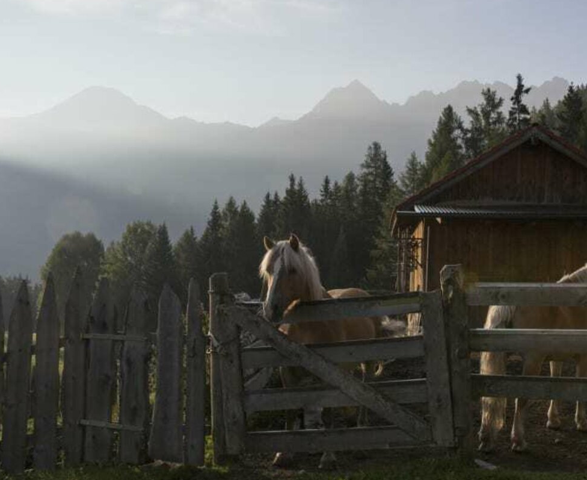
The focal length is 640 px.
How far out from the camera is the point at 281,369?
7.41m

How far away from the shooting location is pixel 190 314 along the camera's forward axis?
23.4 feet

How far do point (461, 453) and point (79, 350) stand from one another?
4.30 m

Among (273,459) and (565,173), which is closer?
(273,459)

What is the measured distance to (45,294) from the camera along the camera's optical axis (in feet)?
23.7

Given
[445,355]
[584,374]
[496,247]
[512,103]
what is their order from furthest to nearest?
[512,103] > [496,247] > [584,374] > [445,355]

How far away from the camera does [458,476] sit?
237 inches

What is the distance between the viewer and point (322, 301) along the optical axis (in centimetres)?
694

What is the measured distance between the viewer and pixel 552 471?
21.6ft

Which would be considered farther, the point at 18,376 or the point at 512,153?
the point at 512,153

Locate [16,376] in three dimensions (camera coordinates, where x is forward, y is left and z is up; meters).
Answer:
(7.27, 3.09, -1.52)

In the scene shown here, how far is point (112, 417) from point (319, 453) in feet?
7.99

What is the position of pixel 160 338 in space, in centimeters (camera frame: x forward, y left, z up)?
(717, 147, -109)

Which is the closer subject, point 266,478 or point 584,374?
point 266,478

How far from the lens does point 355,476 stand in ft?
20.3

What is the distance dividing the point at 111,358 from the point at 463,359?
3855mm

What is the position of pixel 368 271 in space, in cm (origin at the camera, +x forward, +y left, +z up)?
(6927, -810, -345)

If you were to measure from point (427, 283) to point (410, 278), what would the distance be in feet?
28.4

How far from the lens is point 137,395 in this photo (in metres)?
7.17

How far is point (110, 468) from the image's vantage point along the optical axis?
688 centimetres

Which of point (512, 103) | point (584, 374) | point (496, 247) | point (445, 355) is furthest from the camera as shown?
point (512, 103)

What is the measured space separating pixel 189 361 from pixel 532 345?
3.66 metres

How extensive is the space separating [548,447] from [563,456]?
389 mm
